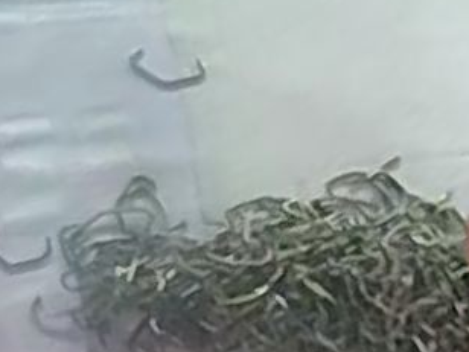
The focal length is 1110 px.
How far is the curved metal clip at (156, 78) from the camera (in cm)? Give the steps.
Endpoints: (128, 64), (206, 77)
Actual size ≈ 4.3 cm
Apparent size = √((206 − 128)² + (77 − 64)²) = 79 px
Depth = focal length × actual size / apparent size = 1110 × 4.3 / 79 = 60.4 cm
